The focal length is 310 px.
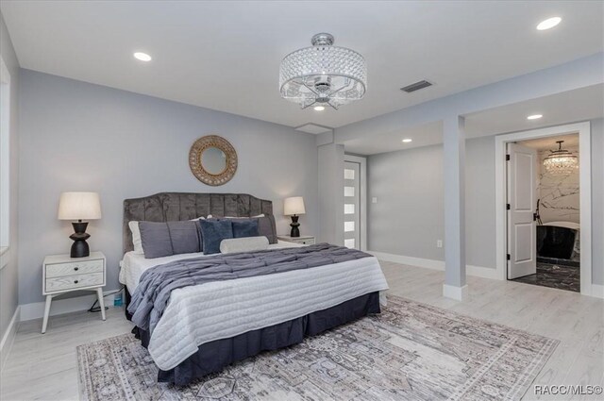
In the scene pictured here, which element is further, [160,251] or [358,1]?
[160,251]

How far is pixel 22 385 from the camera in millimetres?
1961

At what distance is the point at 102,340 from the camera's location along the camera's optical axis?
2588 mm

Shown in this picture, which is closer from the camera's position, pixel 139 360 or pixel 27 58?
pixel 139 360

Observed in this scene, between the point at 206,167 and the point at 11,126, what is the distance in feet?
6.54

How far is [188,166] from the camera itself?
4055mm

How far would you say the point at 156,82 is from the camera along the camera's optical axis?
3318 millimetres

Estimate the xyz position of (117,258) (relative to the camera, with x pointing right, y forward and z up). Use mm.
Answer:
(-2106, 3490, -668)

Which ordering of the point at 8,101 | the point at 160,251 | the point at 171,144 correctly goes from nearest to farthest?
the point at 8,101 < the point at 160,251 < the point at 171,144

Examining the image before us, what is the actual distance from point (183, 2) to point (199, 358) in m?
2.34

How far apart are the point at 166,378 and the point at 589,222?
496 cm

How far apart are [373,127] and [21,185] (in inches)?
168

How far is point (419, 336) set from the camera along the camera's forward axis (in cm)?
267

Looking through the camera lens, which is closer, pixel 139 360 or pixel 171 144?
pixel 139 360

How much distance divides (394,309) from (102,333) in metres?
2.86

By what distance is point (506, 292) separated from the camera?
397cm

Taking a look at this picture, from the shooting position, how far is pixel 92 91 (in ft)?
11.1

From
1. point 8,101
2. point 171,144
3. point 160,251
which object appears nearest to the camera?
point 8,101

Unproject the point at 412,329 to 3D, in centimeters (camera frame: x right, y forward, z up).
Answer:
(102, 280, -118)

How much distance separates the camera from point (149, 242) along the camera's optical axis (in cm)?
312

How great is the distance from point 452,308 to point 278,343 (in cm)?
212

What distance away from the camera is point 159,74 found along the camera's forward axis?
3105 millimetres

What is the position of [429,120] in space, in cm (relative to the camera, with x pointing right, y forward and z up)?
(163, 390, 102)
